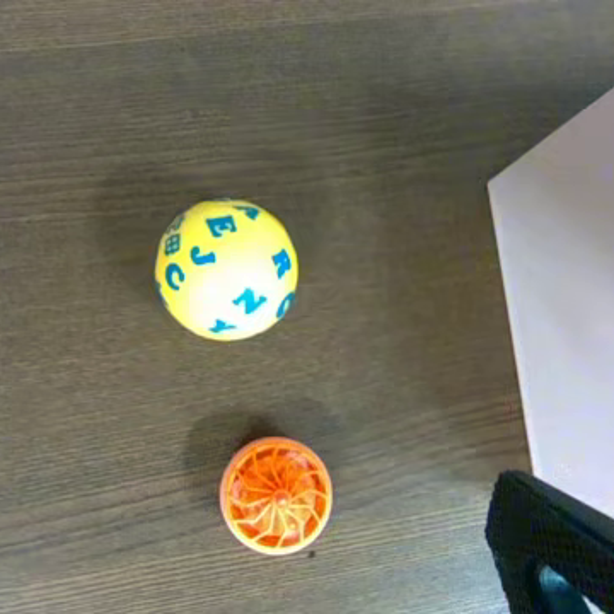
**I need to center on the orange ribbed disc toy at column 277, row 483. Shift left or right?**
right

**What forward distance along the tool axis separates the fingertips from the orange ribbed disc toy at column 277, row 483, in cm? Just the number.**
12.1

**Compute the distance along the gripper's forward axis from the finger tips to the lettered yellow ball at column 227, row 261. Give it in cm. Just the number.**
14.6

